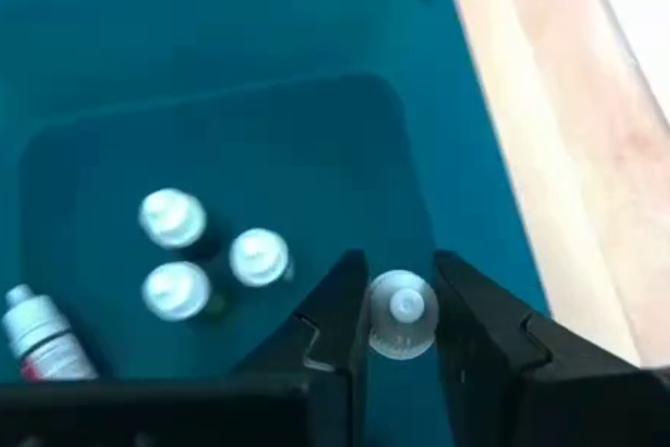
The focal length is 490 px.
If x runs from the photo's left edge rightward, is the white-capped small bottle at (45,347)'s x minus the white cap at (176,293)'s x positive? no
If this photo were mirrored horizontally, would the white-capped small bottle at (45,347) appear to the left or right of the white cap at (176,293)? right
